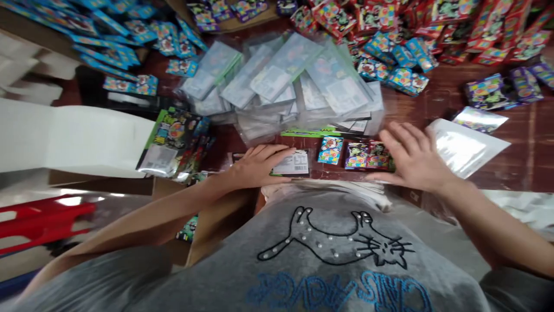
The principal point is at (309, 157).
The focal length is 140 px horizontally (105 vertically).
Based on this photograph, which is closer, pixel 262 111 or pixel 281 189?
pixel 262 111

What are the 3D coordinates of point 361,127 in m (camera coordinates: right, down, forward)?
(0.116, -0.089, 0.311)

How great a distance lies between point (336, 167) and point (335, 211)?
144mm

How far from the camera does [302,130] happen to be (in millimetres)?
336

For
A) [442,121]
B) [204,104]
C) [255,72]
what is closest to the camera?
[442,121]

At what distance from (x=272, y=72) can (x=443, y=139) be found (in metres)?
0.413

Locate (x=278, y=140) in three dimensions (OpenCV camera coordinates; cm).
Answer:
(-7.7, -5.4, 34.7)

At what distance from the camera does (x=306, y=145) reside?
0.341m

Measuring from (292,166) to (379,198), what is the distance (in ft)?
0.806

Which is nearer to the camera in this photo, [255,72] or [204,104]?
[255,72]

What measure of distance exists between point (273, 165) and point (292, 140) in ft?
0.318

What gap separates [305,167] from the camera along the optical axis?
31.8 centimetres

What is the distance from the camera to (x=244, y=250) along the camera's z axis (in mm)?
152

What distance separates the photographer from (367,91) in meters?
0.289

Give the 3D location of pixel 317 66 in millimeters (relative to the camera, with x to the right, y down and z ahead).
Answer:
(17, -257, 297)

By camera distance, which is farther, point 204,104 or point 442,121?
point 204,104

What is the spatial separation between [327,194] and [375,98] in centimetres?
28.5

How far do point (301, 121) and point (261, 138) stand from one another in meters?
0.115

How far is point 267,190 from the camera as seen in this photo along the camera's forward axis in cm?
39.7

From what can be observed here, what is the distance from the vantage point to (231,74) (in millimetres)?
347

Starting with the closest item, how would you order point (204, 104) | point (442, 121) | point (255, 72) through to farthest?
point (442, 121) < point (255, 72) < point (204, 104)

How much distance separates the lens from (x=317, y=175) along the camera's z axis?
0.338 metres

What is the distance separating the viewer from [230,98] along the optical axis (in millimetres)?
340
